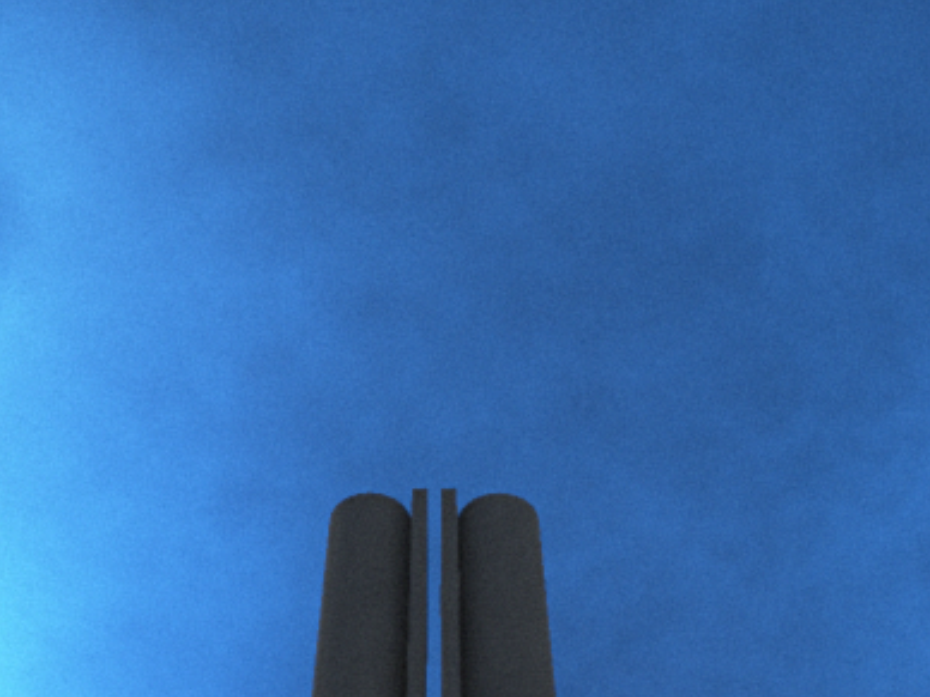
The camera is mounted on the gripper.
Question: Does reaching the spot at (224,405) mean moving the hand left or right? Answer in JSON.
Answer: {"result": "left"}

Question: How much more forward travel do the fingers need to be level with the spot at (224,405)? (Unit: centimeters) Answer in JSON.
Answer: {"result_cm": 21.0}

